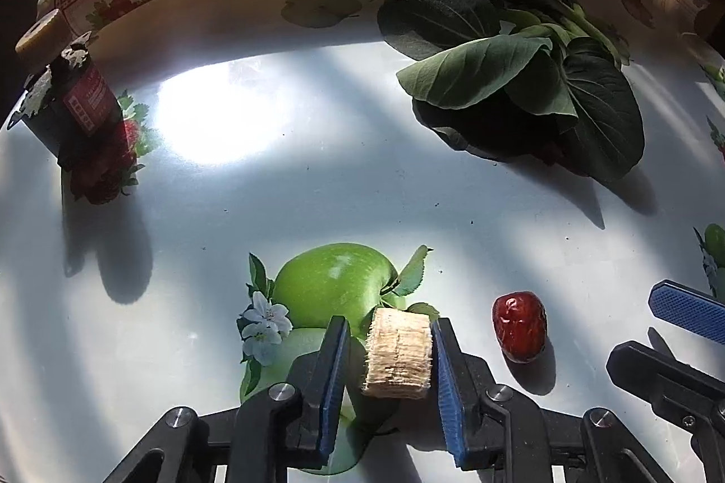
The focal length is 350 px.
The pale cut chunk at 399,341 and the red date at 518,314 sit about five centimetres from each other.
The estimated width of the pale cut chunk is two centimetres.
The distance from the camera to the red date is twelve centimetres.
